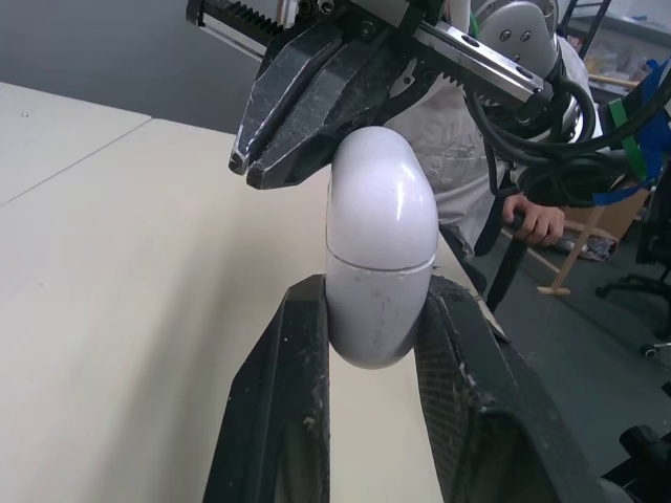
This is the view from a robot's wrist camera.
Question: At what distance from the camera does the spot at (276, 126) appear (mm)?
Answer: 89 mm

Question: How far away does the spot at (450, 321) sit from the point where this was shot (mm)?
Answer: 69 mm

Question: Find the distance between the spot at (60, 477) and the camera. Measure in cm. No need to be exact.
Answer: 16 cm

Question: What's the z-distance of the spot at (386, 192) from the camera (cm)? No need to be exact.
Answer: 7 cm

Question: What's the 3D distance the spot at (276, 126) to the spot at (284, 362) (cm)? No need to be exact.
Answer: 5 cm

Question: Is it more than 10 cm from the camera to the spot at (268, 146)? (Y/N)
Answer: N

